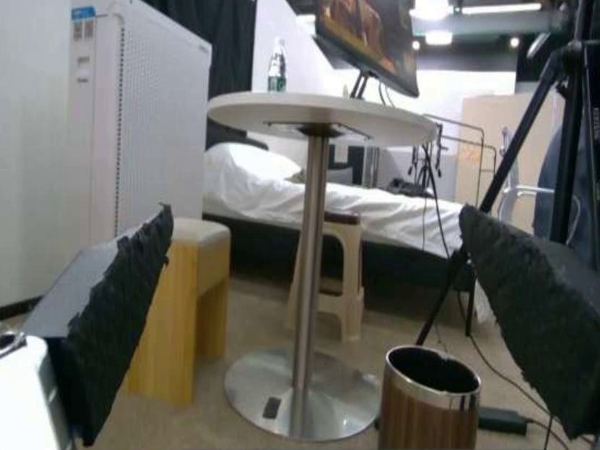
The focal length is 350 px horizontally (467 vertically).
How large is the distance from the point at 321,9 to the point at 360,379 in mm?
1018

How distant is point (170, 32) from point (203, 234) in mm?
741

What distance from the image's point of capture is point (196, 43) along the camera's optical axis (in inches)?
64.80

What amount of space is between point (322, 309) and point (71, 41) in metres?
1.424

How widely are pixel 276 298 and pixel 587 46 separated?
5.889 feet

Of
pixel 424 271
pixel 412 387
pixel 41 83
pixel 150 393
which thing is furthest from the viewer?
pixel 424 271

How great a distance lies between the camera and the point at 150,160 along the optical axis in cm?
145.0

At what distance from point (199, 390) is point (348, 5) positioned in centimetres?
104.8

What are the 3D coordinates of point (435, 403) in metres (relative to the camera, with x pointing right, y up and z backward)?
(0.295, -0.295, -0.786)

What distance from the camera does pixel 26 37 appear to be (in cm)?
152.8

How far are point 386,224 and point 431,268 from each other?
33.7cm

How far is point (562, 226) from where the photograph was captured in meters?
0.784

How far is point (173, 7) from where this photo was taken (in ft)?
8.044

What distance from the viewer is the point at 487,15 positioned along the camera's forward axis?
5.385 meters

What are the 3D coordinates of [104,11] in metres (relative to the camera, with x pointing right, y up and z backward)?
(-0.734, 0.603, -1.294)

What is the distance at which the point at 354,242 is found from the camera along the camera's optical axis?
178.5cm

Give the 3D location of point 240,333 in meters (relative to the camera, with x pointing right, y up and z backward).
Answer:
(-0.293, -0.392, -1.707)

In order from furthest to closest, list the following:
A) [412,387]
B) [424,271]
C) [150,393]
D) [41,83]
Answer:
[424,271] → [41,83] → [150,393] → [412,387]

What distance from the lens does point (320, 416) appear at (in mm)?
1148

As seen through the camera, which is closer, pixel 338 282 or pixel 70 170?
pixel 70 170

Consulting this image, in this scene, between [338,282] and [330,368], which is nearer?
[330,368]

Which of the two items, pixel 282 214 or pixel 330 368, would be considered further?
pixel 282 214

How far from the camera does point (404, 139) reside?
115.5cm
